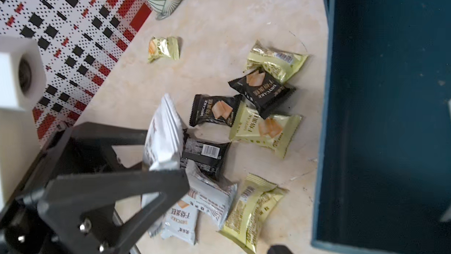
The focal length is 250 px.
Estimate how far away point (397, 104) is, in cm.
13.0
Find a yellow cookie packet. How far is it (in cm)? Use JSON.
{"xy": [260, 193], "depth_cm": 28.6}
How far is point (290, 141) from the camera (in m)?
0.311
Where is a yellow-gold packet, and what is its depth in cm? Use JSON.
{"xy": [163, 45], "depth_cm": 48.7}
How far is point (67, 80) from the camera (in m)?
0.616
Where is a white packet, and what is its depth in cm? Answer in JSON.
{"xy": [206, 196], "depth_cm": 31.1}
